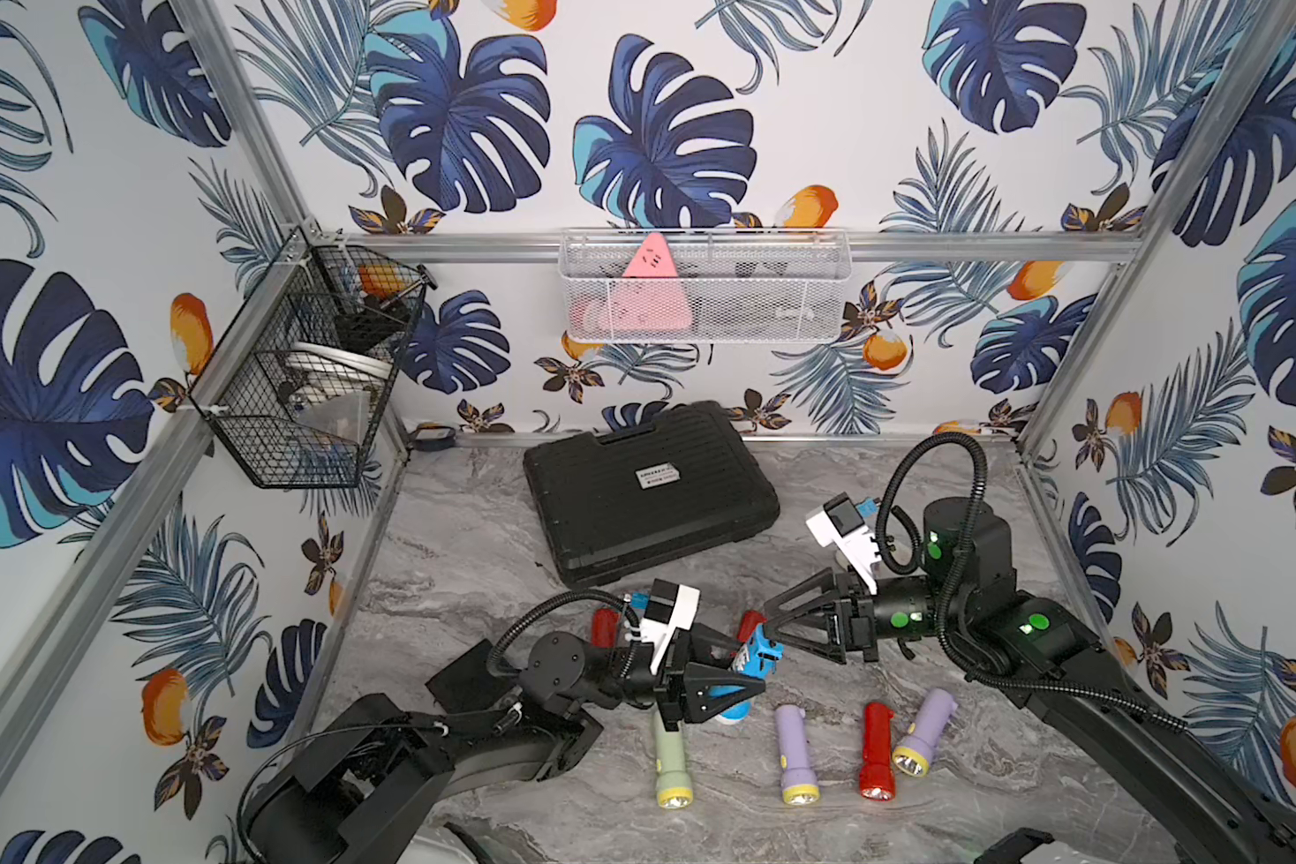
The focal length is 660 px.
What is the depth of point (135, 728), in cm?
67.3
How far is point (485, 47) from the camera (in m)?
0.77
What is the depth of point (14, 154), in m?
0.55
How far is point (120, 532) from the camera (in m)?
0.61
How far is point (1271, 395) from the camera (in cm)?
75.1
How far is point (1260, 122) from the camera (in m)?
0.78
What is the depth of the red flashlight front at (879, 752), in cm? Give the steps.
True size: about 13.0 cm
Edges: (879, 701), (879, 802)
Apparent size = 802 - 701 = 101 px
Distance from the camera = focal length * true size / apparent size = 660 * 13.0 / 101 = 85.0 cm
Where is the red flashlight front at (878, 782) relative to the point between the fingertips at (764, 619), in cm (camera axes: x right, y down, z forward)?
16.7, 23.4, 17.6
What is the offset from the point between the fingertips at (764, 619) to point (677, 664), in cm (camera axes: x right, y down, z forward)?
-8.6, 4.2, -1.5
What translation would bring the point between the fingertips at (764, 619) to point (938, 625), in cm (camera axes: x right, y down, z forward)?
14.1, -0.8, -8.2
